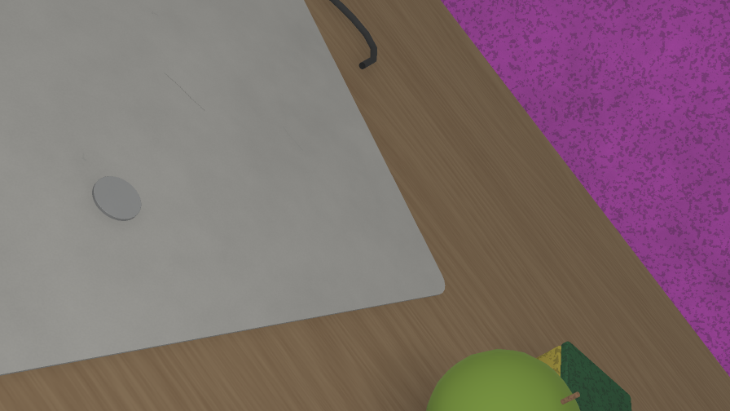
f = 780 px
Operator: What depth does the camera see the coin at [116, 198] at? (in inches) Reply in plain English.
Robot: The depth is 14.4 inches.
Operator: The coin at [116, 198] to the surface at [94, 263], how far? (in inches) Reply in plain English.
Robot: About 1.5 inches apart.
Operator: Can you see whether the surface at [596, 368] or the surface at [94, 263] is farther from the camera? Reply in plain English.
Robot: The surface at [596, 368].
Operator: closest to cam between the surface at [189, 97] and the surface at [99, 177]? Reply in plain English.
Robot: The surface at [99, 177] is the nearer one.
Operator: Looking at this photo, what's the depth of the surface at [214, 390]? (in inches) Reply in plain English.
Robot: It's roughly 13.7 inches from the lens.
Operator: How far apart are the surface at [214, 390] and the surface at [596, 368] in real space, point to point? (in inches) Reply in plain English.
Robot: I'd say 11.2 inches.
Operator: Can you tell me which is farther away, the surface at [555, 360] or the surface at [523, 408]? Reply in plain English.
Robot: I think the surface at [555, 360].
